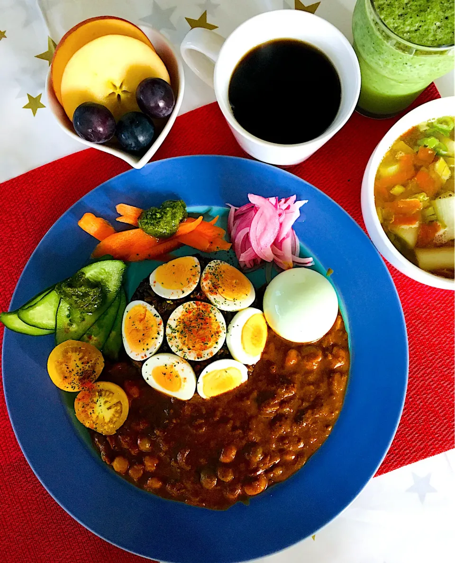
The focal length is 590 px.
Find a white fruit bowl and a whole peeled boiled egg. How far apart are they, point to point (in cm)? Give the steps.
White fruit bowl: pixel (159, 124), depth ≈ 38.1 cm
Whole peeled boiled egg: pixel (300, 305), depth ≈ 38.7 cm
Difference in the image plane ≈ 14.9 cm
Depth difference = 38.7 - 38.1 = 0.6 cm
Straight-line distance = √(difference in the image plane² + depth difference²) = √(14.9² + 0.6²) = 14.9 cm
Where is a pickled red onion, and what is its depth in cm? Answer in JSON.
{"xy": [266, 232], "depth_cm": 40.2}
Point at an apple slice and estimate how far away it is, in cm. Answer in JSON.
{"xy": [110, 74], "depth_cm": 35.4}
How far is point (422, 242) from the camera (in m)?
0.382
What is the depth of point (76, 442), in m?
0.403
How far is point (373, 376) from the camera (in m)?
0.401
